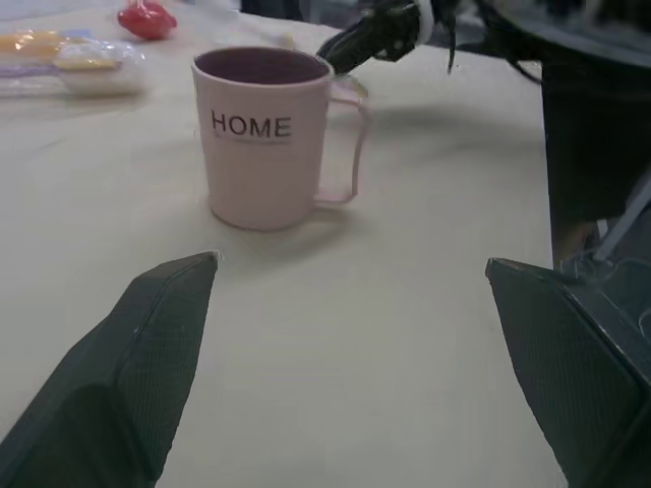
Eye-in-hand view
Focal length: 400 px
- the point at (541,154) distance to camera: 0.404m
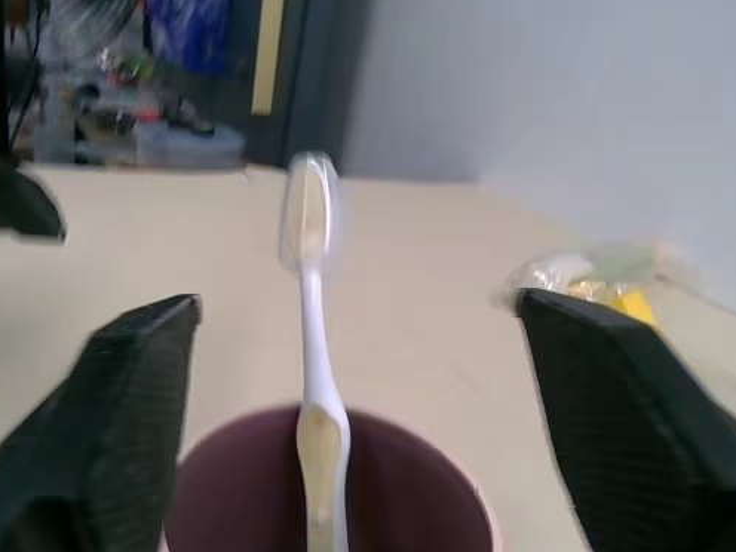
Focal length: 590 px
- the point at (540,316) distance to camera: 0.092m
